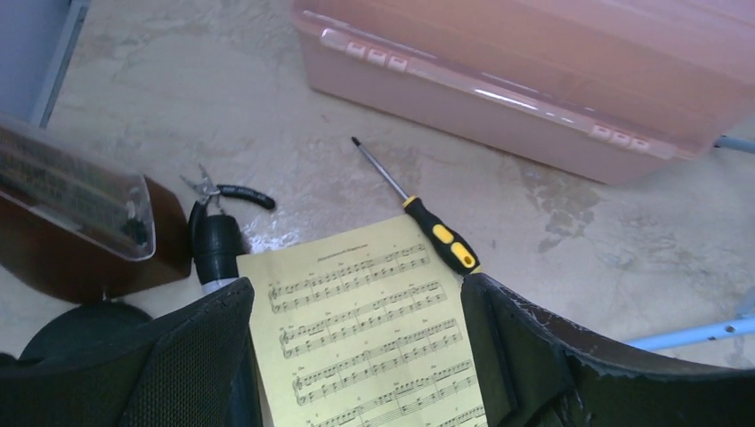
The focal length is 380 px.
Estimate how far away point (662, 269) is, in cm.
44.3
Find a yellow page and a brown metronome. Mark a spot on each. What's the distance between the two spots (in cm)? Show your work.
Yellow page: at (362, 349), depth ≈ 36.5 cm
Brown metronome: at (95, 230), depth ≈ 24.9 cm
Gap across the image ≈ 20.6 cm
Depth gap = 36.5 - 24.9 = 11.6 cm
Total distance = sqrt(gap across the image^2 + depth gap^2) = sqrt(20.6^2 + 11.6^2) = 23.6 cm
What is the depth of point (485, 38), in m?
0.313
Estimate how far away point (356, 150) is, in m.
0.433
